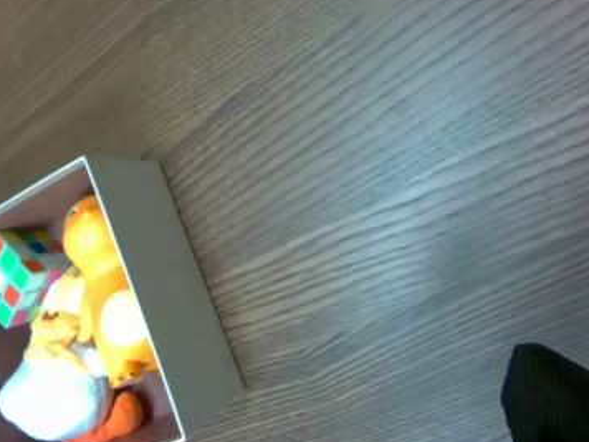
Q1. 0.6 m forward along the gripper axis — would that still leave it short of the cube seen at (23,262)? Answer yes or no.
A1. No

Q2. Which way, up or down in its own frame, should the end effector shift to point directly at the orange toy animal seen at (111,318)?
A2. Down

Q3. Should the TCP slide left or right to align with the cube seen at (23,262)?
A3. Left

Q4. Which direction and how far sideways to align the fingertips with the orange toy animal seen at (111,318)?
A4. 0.091 m to the left

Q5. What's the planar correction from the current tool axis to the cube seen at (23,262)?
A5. 0.175 m to the left, 0.166 m down

